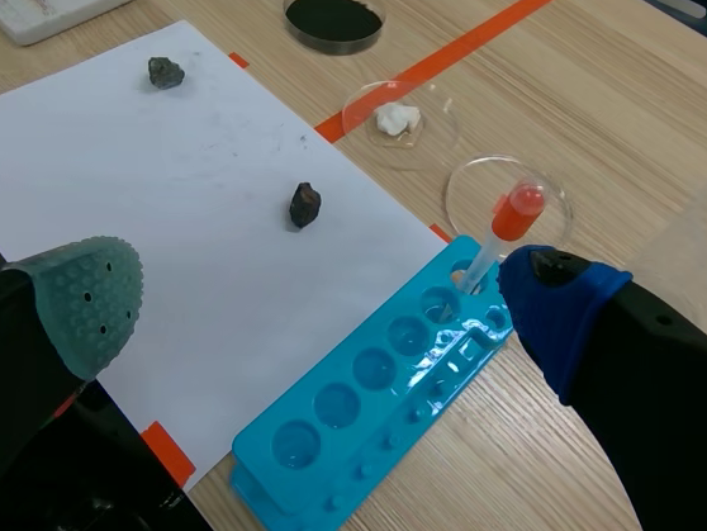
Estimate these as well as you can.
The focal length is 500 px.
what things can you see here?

a blue rack with holes, a clear tube with an orange-red top, two dark rocks, a sheet of white paper, some round dishes and orange tape on a wooden table.

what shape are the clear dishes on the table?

round

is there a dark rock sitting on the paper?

yes, there is

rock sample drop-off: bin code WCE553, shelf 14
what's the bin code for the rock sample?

WCE553

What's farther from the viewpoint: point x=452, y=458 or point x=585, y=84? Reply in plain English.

Between point x=585, y=84 and point x=452, y=458, the one that lies farther from the camera is point x=585, y=84.

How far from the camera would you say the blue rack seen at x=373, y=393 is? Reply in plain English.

The depth at the blue rack seen at x=373, y=393 is 260 mm.

